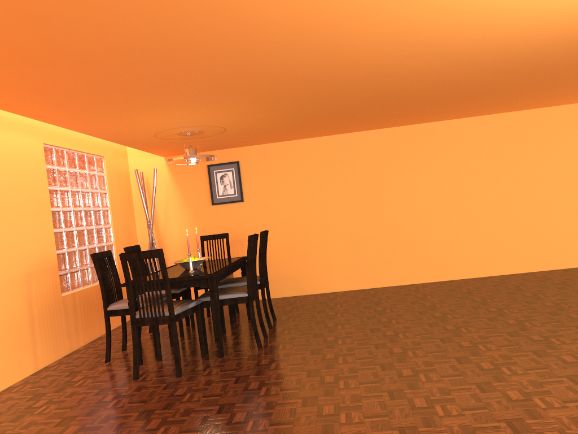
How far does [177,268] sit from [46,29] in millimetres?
2585

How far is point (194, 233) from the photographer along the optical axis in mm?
5651

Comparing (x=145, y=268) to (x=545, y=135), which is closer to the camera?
(x=145, y=268)

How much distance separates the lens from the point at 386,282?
546cm

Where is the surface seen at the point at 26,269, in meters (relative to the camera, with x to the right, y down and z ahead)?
(-1.91, 0.38, 3.64)

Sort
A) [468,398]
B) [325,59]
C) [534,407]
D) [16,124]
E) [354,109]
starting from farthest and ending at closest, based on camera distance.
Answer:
[354,109], [16,124], [325,59], [468,398], [534,407]

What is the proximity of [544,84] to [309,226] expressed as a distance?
264cm

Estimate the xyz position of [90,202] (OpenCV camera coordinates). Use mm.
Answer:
(-1884, -136, 4739)

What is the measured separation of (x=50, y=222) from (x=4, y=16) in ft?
8.46

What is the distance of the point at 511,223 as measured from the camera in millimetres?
5334

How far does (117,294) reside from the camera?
12.7ft

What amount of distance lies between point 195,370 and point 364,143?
321 centimetres

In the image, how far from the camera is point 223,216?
5.62 m

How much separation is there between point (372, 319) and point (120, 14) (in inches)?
117

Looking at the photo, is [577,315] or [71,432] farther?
[577,315]

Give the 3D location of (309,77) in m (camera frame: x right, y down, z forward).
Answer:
(0.12, -0.83, 2.97)

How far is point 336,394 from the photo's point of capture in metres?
2.50

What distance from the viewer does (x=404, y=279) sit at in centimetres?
545

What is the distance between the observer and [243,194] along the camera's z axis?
5592 millimetres

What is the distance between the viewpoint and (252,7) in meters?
1.88

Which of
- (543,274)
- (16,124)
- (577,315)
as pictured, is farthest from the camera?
(543,274)

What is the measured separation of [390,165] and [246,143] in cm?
157

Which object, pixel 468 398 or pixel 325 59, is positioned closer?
pixel 468 398
